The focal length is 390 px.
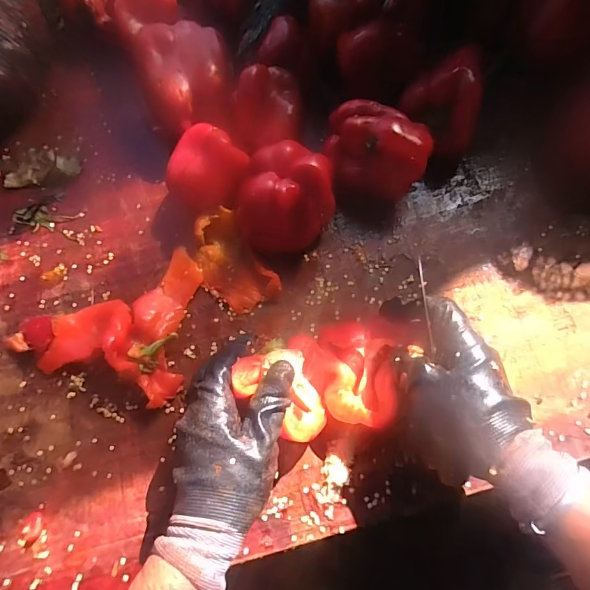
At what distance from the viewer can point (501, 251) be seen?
0.401 meters

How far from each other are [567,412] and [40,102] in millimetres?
661

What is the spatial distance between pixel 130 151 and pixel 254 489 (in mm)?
435

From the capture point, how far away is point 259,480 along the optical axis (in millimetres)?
260

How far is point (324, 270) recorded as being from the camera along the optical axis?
1.316ft

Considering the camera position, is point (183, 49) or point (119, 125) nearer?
point (183, 49)

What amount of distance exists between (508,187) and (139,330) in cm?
41.2

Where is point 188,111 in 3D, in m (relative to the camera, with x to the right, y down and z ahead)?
(-0.112, -0.194, 0.414)

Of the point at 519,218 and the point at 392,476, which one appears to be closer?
the point at 392,476

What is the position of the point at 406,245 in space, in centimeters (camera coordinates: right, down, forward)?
(11.5, -5.1, 40.6)

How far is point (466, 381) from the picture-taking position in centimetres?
26.5

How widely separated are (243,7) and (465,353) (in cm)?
47.6

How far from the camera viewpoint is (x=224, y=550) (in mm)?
245

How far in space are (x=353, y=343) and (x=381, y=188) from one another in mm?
158

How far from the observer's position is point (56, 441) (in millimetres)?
355

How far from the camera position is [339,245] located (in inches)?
16.15

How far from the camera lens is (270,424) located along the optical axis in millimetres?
275

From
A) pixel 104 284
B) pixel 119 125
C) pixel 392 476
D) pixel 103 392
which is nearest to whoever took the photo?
pixel 392 476

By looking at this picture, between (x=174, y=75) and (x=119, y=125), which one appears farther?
(x=119, y=125)

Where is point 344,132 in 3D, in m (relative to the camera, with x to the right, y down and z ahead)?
(0.049, -0.160, 0.388)

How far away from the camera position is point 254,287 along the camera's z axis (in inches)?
15.27

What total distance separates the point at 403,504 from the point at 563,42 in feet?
1.685

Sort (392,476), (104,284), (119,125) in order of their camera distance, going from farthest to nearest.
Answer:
(119,125) → (104,284) → (392,476)
